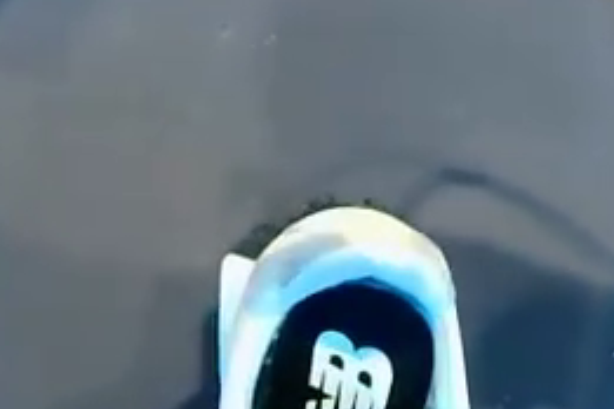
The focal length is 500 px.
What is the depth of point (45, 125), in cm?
21.7
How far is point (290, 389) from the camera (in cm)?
16.1
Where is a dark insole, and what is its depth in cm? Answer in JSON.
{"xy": [351, 351], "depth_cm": 16.4}
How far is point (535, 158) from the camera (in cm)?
29.6
